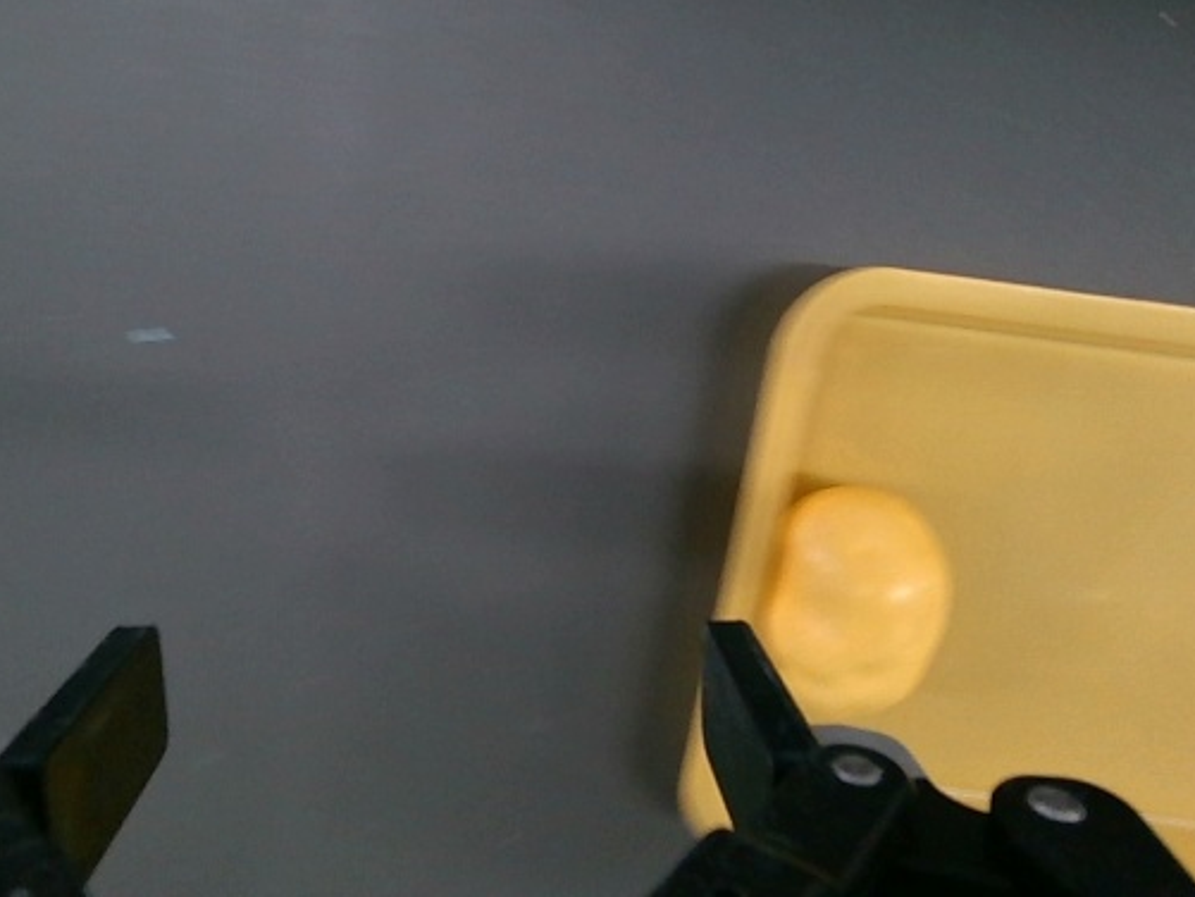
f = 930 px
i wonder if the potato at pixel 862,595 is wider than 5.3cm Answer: yes
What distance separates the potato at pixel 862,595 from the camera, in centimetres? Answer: 34.7
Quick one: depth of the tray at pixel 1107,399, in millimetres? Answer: 370
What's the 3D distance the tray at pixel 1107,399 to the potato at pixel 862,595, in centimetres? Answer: 13.3
